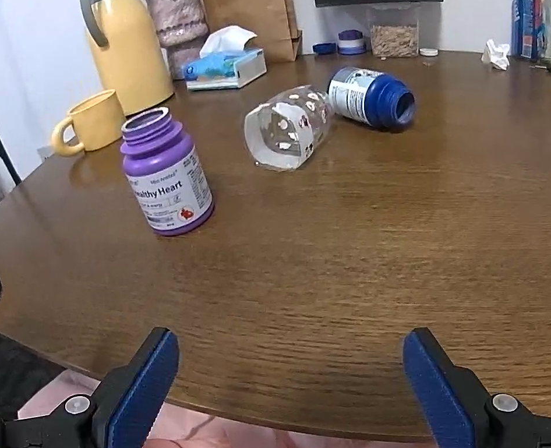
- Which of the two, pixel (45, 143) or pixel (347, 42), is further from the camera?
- pixel (45, 143)
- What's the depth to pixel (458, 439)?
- 6.3 cm
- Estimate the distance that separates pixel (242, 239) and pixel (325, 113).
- 17.3 cm
